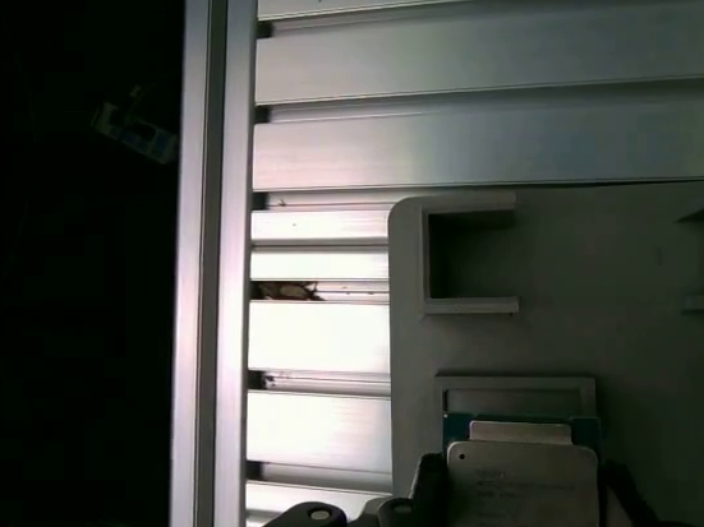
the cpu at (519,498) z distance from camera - 11.7 centimeters
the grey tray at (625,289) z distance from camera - 17.1 centimeters
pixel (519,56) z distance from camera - 20.0 centimeters
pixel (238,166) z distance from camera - 22.5 centimeters
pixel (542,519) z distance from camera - 11.4 centimeters
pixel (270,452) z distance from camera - 21.4 centimeters
